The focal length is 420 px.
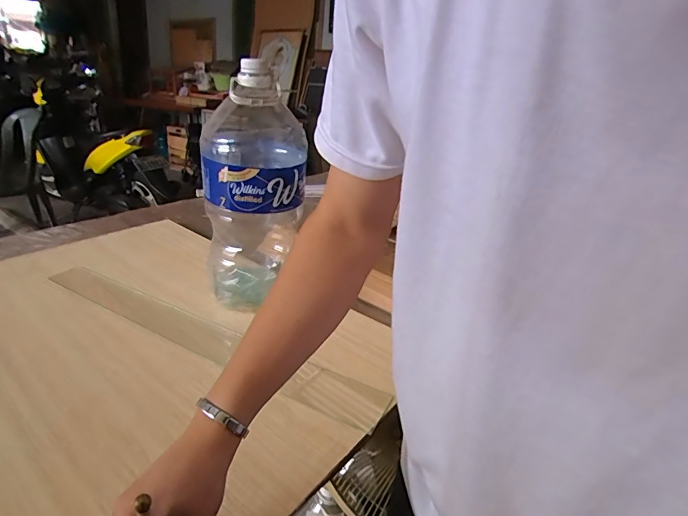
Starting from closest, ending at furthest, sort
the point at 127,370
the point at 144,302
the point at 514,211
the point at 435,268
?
the point at 514,211 < the point at 435,268 < the point at 127,370 < the point at 144,302

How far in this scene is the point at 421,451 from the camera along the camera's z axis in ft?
1.126

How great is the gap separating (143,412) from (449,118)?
0.506 m

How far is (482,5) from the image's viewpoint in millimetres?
201

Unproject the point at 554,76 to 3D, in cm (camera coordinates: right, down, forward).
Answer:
(8.2, -7.2, 17.3)

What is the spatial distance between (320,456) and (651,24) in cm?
47.0

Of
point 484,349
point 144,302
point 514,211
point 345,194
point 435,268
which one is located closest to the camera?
point 514,211

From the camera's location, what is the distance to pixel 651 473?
0.606 ft

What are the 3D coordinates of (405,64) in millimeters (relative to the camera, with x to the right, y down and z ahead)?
(37, -117, 259)

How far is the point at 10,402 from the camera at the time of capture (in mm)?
501

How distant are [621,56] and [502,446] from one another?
19.3cm

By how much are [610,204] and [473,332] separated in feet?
0.309

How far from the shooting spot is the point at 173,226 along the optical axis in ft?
3.500

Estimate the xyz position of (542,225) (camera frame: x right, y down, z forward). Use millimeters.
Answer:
(86, -14, 192)

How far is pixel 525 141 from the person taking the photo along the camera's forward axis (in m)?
0.186

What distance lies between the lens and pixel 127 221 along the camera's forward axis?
104.9 centimetres

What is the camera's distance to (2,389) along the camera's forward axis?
0.517 meters

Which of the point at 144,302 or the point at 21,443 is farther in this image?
the point at 144,302

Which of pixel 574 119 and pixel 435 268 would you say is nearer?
pixel 574 119

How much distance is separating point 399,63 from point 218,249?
0.566 metres

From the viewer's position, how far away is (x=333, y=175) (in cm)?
40.0

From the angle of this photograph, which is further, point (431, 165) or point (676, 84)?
point (431, 165)
